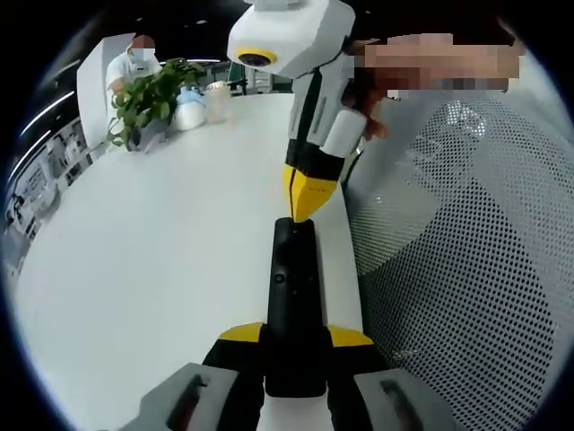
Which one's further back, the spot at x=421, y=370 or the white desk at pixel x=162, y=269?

The white desk at pixel x=162, y=269.

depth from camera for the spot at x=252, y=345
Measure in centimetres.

7.8 centimetres.

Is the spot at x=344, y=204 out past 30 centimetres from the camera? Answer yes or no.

No.

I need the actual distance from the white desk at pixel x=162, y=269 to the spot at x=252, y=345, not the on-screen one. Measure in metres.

0.133 metres.

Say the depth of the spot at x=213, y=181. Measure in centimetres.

25.4 centimetres.

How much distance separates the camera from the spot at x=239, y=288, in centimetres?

14.5 centimetres.

